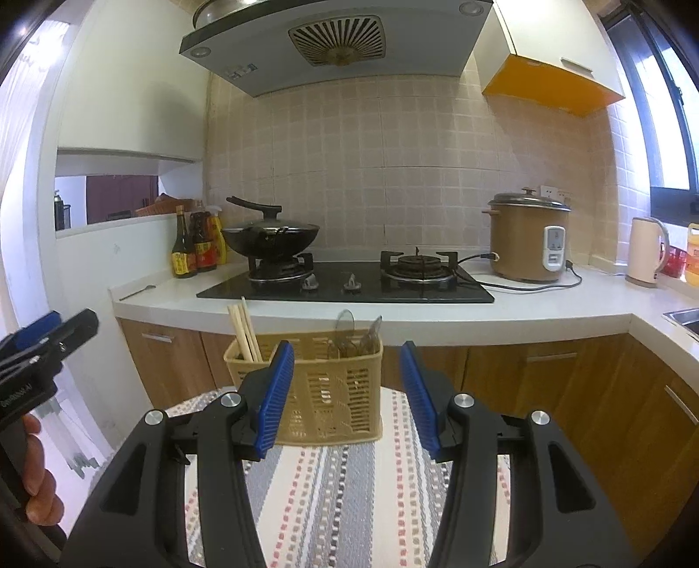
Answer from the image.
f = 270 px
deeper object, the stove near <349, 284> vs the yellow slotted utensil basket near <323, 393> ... the stove
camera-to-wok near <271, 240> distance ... 0.686 metres
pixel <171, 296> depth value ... 0.667 metres
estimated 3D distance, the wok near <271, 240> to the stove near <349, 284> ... 0.248 metres
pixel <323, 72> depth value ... 0.831 metres
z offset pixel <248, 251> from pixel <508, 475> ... 0.510 metres
